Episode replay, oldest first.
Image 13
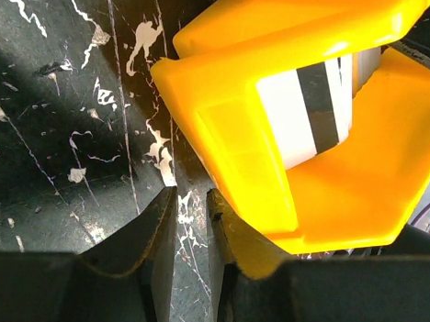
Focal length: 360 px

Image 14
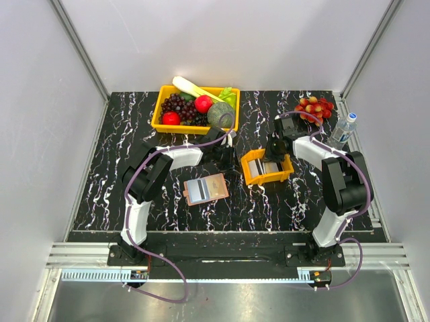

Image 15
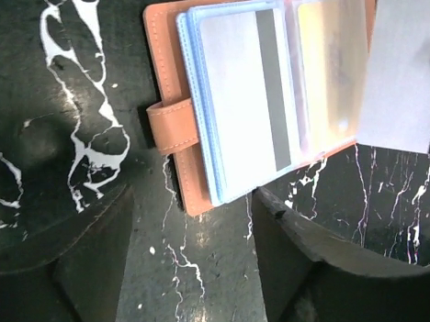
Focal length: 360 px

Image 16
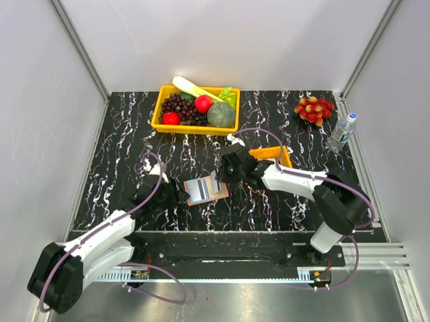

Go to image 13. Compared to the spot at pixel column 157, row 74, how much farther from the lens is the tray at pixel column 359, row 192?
approximately 7.4 centimetres
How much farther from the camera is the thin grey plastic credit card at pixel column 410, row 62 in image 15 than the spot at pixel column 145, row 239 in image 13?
9.3 centimetres
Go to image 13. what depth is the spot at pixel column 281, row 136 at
approximately 17.3 centimetres
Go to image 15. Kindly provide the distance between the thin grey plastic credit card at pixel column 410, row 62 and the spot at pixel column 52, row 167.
approximately 17.7 centimetres
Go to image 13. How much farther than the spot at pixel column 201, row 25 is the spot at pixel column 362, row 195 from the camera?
approximately 5.5 centimetres
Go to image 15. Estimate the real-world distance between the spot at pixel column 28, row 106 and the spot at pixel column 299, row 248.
approximately 11.5 centimetres
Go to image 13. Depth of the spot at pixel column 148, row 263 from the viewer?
approximately 7.1 centimetres
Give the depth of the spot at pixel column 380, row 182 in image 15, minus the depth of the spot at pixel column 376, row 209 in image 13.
11.2 centimetres
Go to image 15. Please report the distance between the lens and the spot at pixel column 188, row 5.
approximately 16.2 centimetres
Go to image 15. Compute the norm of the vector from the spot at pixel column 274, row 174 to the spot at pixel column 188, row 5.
approximately 9.9 centimetres
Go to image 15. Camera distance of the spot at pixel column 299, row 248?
approximately 8.6 centimetres
